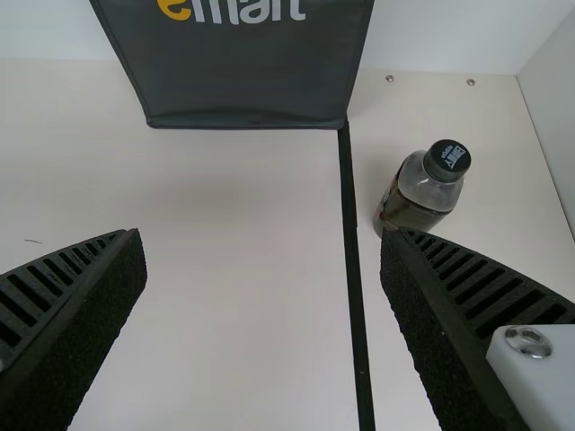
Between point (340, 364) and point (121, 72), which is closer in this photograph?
point (340, 364)

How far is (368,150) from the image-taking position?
52.4cm

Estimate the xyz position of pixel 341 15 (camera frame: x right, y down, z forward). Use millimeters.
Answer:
(56, -209, 366)

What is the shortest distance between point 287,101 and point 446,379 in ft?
1.490

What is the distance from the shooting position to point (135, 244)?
0.361ft

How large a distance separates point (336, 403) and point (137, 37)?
0.458m

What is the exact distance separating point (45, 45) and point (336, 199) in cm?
51.9

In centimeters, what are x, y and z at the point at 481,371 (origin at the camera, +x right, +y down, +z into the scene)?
(3.4, 2.8, 6.2)

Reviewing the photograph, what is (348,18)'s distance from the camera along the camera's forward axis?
14.59 inches

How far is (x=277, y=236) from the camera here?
18.08 inches

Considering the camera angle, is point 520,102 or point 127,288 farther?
point 520,102

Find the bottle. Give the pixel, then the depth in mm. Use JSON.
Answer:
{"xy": [422, 189], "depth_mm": 349}

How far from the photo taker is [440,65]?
59.1cm

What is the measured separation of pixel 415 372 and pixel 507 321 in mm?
372

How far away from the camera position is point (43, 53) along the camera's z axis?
56.6 cm

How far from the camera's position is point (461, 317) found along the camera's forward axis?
7.4 cm

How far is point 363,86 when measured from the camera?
1.896ft

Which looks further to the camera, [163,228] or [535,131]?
[535,131]
